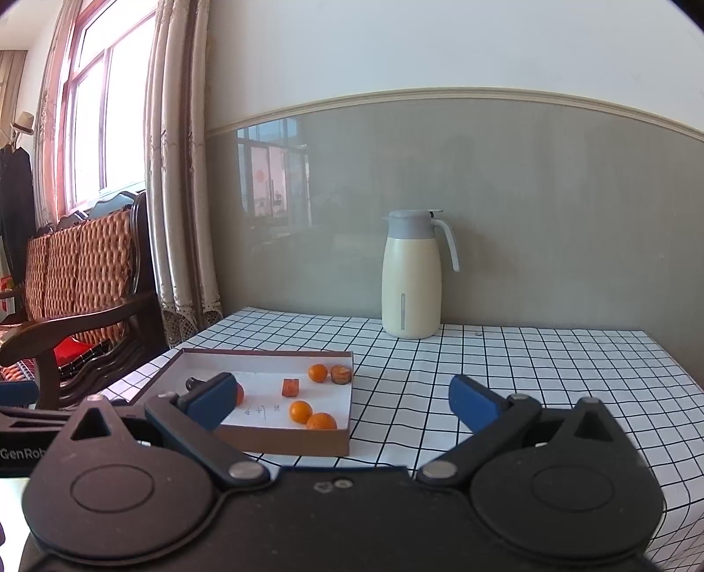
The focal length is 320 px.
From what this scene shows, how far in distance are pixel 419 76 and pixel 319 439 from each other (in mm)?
783

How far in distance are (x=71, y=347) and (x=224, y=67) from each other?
1118mm

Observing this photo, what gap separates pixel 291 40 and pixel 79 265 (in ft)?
3.89

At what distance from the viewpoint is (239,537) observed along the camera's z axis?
3.9 centimetres

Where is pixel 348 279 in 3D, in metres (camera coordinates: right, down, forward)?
(0.008, -0.049, 0.838)

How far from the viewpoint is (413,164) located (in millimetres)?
708

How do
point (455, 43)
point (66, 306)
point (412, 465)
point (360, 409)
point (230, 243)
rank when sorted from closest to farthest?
point (412, 465) < point (360, 409) < point (455, 43) < point (230, 243) < point (66, 306)

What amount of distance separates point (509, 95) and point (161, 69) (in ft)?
3.20

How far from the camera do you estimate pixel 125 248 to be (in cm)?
90.2

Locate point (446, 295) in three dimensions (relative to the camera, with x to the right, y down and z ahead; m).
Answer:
(0.243, -0.009, 0.764)

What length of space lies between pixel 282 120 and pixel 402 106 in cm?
32.5

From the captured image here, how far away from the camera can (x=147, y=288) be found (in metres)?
0.92

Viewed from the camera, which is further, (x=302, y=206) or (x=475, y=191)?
(x=302, y=206)

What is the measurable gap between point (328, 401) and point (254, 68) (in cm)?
91.3

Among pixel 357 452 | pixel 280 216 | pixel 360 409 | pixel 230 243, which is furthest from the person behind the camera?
pixel 230 243

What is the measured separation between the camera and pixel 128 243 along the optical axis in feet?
2.94

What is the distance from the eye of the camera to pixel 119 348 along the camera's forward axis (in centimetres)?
86.1

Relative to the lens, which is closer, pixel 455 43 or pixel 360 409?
pixel 360 409

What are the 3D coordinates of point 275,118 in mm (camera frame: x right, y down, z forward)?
(-189, -490, 786)

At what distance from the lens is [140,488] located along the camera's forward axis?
4.4cm

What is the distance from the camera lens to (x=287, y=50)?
72.3 centimetres

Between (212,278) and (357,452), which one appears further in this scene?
(212,278)

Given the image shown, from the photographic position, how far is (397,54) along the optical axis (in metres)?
0.64
